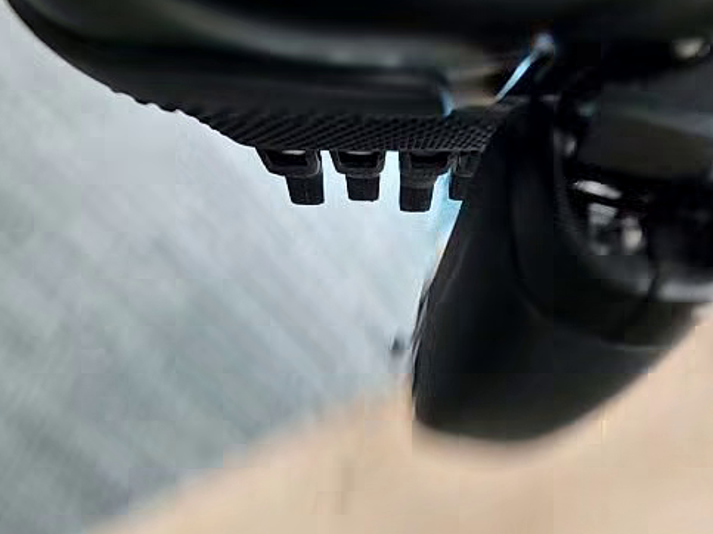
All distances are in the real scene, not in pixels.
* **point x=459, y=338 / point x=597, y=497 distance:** 72 mm
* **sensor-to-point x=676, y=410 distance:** 104 mm
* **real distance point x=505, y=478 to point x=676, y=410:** 46 mm
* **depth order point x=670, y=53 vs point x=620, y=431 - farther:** Point x=620, y=431
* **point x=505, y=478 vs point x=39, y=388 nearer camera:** Point x=505, y=478
